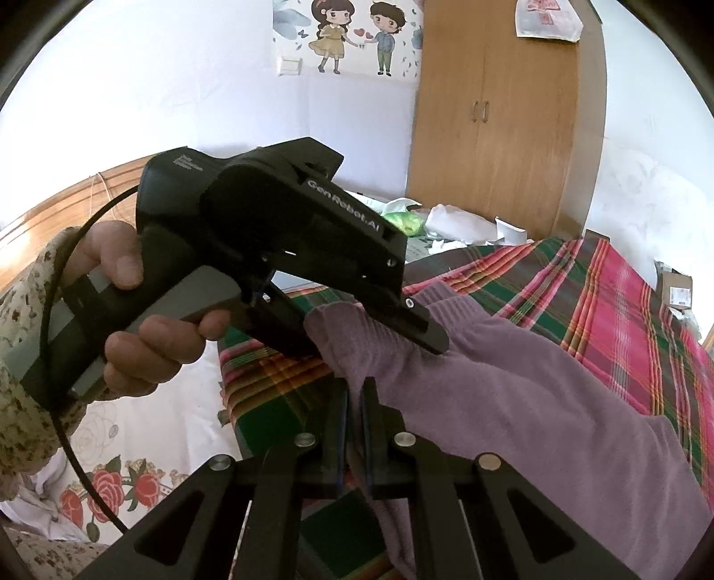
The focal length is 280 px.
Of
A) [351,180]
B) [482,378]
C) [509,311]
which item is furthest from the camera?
[351,180]

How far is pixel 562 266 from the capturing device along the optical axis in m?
0.359

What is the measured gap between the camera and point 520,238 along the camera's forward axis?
538 mm

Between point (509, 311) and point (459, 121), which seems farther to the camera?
point (459, 121)

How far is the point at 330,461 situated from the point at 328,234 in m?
0.080

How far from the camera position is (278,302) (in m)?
0.163

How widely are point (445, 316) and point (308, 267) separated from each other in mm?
110

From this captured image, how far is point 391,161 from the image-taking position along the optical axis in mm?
1236

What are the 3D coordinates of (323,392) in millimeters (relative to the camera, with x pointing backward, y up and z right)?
(-176, -52, -20)

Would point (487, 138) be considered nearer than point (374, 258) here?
No

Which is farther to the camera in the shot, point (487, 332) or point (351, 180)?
point (351, 180)

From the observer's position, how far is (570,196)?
0.723 m

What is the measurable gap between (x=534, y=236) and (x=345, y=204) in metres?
1.027

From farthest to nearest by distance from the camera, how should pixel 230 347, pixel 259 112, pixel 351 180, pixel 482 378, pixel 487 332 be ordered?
pixel 351 180 → pixel 259 112 → pixel 230 347 → pixel 487 332 → pixel 482 378

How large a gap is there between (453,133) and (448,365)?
1214mm

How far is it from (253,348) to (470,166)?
1.151 metres

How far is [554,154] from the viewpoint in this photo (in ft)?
2.110

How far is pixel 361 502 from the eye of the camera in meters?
0.117

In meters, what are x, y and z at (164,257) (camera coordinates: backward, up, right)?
(-0.093, 0.023, -0.079)

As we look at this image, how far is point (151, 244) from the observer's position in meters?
0.091

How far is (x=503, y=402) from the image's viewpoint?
0.139 metres

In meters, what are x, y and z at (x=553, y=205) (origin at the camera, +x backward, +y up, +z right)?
(-0.730, 0.379, 0.704)

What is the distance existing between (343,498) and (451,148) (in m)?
1.295
